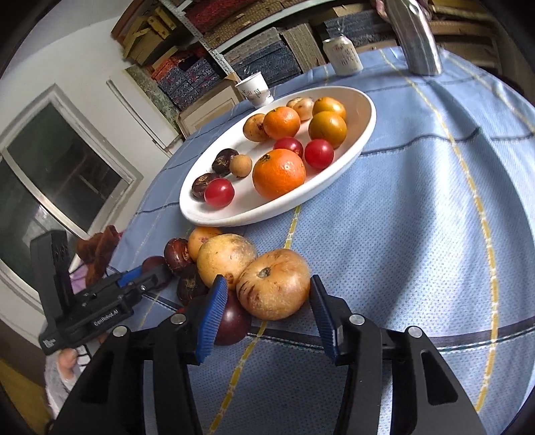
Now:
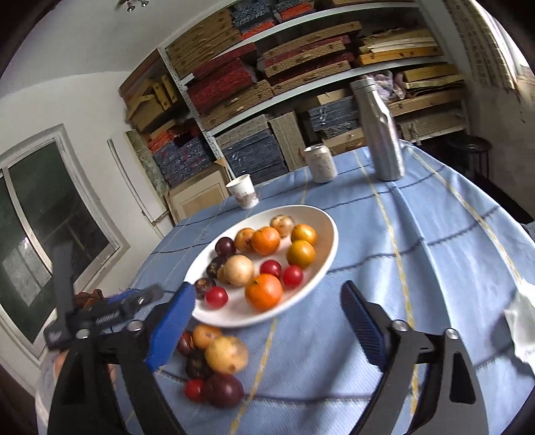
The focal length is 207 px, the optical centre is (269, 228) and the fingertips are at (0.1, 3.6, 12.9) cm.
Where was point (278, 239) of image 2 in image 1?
[296, 120]
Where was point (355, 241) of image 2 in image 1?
[396, 122]
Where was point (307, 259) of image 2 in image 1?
[337, 132]
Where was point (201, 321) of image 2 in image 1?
[196, 222]
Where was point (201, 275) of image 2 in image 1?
[204, 172]
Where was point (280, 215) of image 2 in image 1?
[298, 97]
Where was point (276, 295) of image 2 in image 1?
[297, 175]
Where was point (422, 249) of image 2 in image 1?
[482, 139]
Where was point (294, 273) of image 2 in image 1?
[320, 147]
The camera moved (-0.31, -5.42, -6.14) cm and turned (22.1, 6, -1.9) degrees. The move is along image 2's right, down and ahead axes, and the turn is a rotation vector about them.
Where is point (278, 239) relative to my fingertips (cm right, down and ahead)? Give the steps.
In image 1: (296, 120)
Lens distortion: too large to triangulate
Depth by eye ≈ 32.1 cm
Right of the camera = (x - centre x) × depth / focal length = (278 - 269) × 32.1 / 207 = 1.4 cm
Down from the camera = (y - centre y) × depth / focal length = (239 - 228) × 32.1 / 207 = 1.7 cm
From the fingertips = (right, down, depth) - fingertips = (1.4, 1.7, 32.1) - (0.1, 3.6, 12.9) = (1.3, -1.9, 19.2) cm
Would the fingertips close on that exact spot? no
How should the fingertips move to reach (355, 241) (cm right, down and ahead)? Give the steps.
In image 1: (396, 122)
Lens distortion: too large to triangulate
Depth by eye ≈ 27.4 cm
Right of the camera ≈ 12.3 cm
Down from the camera ≈ 1.9 cm
From the fingertips = (right, down, depth) - fingertips = (12.3, 1.9, 27.4) - (0.1, 3.6, 12.9) = (12.2, -1.7, 14.5) cm
Would the fingertips close on that exact spot? no
